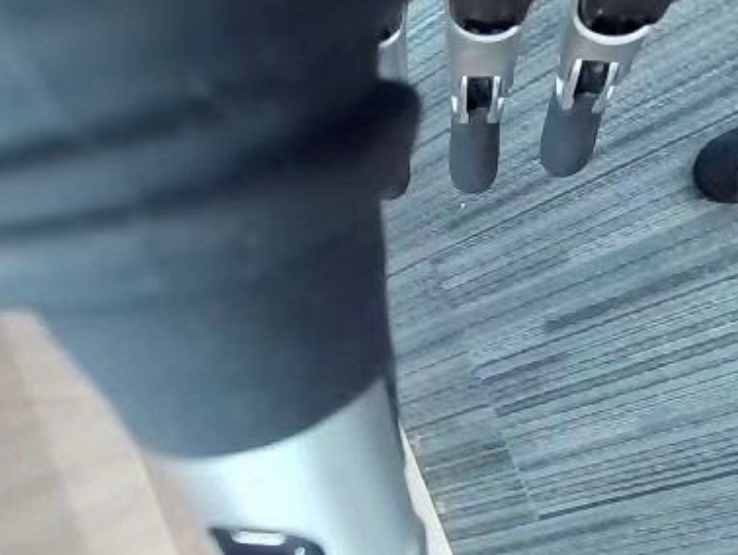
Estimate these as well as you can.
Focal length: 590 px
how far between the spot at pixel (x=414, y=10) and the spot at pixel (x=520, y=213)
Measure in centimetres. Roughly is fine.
Looks like 25 cm.

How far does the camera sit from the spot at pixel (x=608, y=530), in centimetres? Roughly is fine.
It's about 61 cm away.

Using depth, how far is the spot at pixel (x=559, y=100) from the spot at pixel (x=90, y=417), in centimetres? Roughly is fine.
roughly 79 cm

